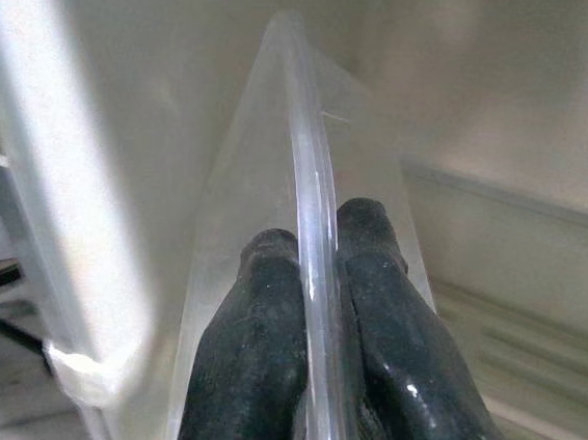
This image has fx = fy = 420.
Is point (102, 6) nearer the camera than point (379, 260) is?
no
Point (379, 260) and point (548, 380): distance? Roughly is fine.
17 inches
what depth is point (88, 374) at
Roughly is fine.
8 inches
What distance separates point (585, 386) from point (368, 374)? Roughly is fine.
18 inches
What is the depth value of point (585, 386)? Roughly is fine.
16 inches
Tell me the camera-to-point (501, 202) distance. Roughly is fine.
16 inches
